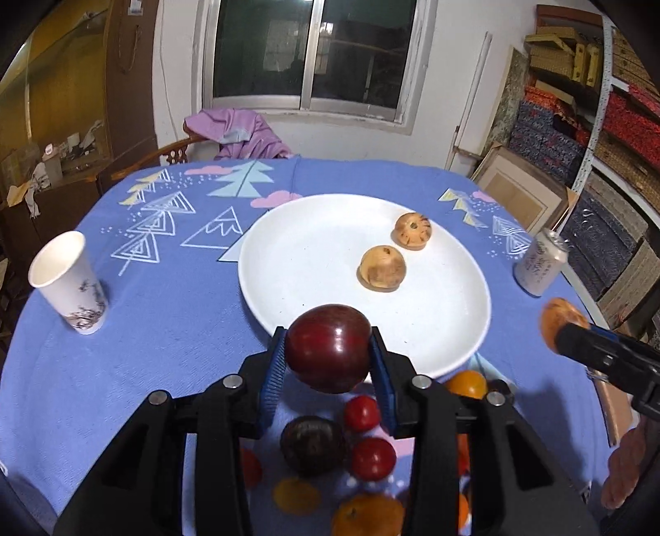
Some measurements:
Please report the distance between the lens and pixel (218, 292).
Pixel (218, 292) sits about 23.3 centimetres away.
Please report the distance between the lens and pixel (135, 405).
Pixel (135, 405) sits about 13.7 centimetres away.
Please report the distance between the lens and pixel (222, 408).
Pixel (222, 408) sits about 6.4 centimetres away.
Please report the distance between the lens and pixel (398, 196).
Pixel (398, 196) sits about 42.8 centimetres away.
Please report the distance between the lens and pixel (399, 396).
Pixel (399, 396) sits about 7.2 centimetres away.
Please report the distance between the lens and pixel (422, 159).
Pixel (422, 159) sits about 132.2 centimetres away.
